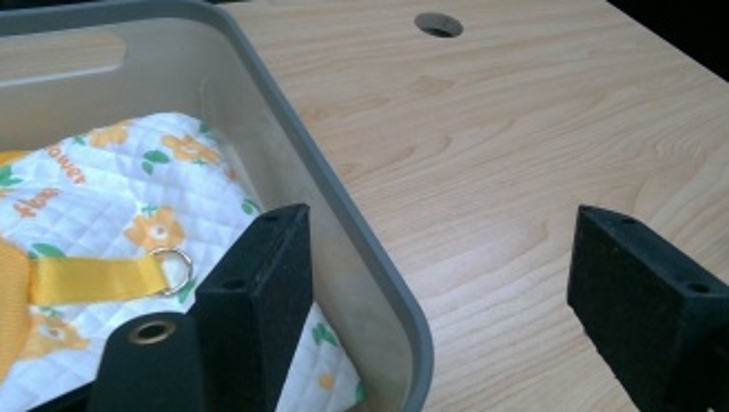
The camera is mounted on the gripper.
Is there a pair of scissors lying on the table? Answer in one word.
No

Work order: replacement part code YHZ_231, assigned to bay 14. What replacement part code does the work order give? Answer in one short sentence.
The replacement part code is YHZ_231.

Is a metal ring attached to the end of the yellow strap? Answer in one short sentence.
Yes, a metal ring is attached to the end of the yellow strap.

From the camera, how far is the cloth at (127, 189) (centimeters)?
Approximately 25.5 cm

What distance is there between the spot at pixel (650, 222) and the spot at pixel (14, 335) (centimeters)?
Approximately 36.1 cm

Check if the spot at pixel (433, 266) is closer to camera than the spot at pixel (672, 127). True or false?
True

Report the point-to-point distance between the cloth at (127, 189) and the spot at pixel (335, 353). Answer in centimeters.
Approximately 13.8 cm

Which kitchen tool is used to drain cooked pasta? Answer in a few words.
A colander

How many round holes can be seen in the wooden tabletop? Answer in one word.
One

